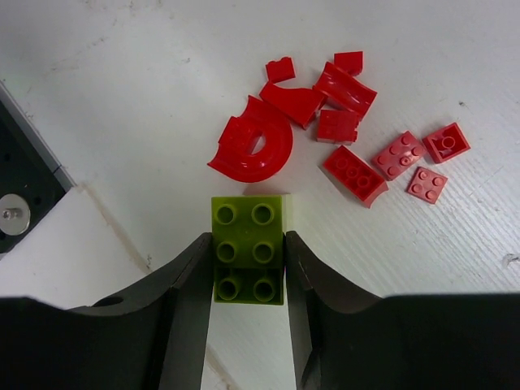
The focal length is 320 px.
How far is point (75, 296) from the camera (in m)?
0.221
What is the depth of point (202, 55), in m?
0.201
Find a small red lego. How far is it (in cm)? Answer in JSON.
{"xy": [426, 184], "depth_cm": 17.4}
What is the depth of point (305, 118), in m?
0.175
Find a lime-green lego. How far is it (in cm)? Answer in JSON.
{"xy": [246, 223], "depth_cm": 13.9}
